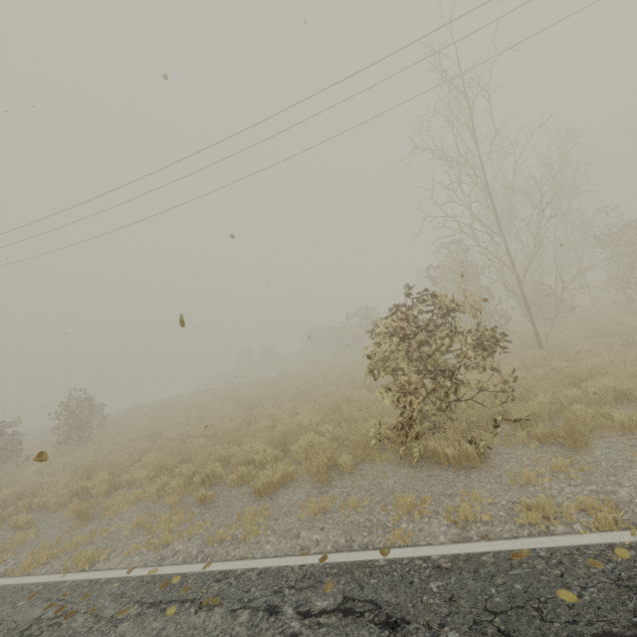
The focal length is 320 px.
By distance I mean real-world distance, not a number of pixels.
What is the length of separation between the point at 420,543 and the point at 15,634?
529 centimetres

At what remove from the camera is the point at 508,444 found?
5.76 m

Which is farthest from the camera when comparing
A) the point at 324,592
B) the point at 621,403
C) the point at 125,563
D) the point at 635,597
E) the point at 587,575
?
the point at 621,403

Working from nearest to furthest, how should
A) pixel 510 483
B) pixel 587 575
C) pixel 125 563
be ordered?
pixel 587 575 < pixel 510 483 < pixel 125 563

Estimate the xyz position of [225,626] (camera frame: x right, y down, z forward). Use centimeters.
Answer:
(-98, 323, 334)

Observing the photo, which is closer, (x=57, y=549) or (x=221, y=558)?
(x=221, y=558)

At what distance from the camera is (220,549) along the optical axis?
16.3 feet

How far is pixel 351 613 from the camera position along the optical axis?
3.10 meters

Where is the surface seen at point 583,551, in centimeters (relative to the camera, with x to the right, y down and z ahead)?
(261, 229, 313)

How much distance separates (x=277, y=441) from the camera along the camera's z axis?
30.0ft

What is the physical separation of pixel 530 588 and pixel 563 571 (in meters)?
0.39

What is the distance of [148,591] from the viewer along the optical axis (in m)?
4.24

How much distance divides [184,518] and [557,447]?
6.89m

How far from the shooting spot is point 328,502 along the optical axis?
552 centimetres

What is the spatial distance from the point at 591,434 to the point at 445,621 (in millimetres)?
4031

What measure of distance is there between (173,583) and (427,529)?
3.47 m

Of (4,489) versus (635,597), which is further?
(4,489)

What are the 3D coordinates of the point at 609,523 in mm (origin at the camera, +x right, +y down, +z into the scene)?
(3080, 2164, 3369)

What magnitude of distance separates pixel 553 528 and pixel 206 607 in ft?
13.5

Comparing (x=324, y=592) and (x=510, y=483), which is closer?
(x=324, y=592)

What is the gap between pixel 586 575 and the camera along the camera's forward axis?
2.87 m

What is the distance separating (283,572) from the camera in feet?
12.9
